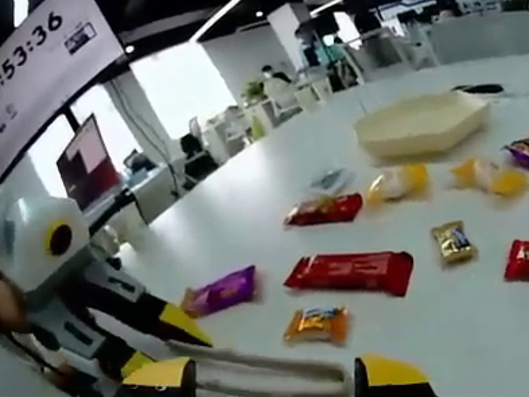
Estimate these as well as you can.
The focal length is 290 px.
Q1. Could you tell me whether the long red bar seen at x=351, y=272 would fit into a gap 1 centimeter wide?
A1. Nope.

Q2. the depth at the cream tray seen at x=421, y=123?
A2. 37.8 centimeters.

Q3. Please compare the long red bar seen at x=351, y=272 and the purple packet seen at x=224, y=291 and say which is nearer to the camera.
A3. The long red bar.

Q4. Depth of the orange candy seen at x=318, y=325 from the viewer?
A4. 17.3 centimeters.

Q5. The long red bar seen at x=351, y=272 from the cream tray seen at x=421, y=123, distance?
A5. 31.9 centimeters.

